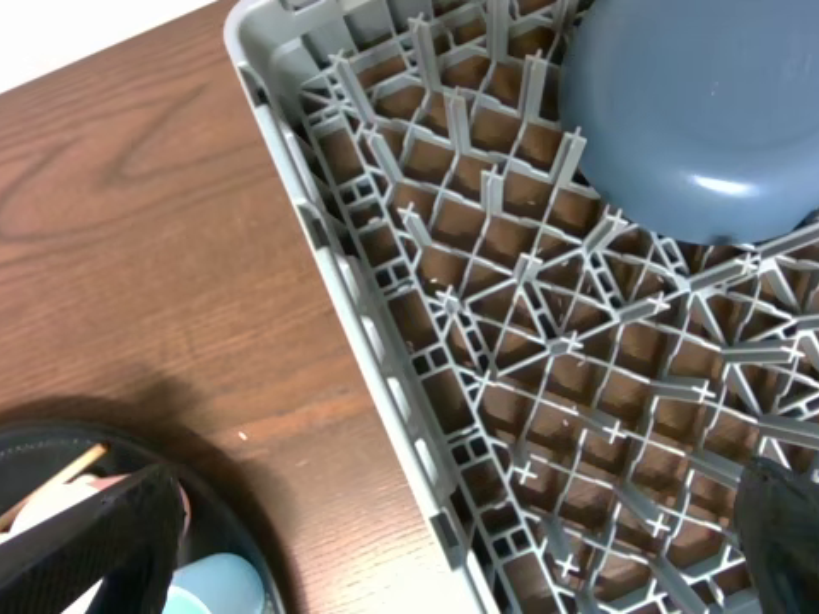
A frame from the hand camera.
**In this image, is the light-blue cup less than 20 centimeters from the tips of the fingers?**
no

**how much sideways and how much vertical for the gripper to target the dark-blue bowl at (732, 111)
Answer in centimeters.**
right: 15.4, up: 4.2

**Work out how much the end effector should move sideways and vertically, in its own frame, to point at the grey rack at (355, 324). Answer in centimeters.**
left: 5.7, down: 6.8

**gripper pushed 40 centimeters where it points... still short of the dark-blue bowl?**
no

